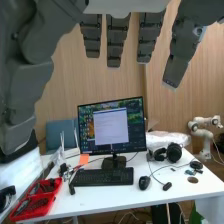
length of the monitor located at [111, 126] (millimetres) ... 531
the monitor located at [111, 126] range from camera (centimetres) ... 110.3
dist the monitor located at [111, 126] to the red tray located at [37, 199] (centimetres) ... 61.7
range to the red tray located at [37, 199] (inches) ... 33.5
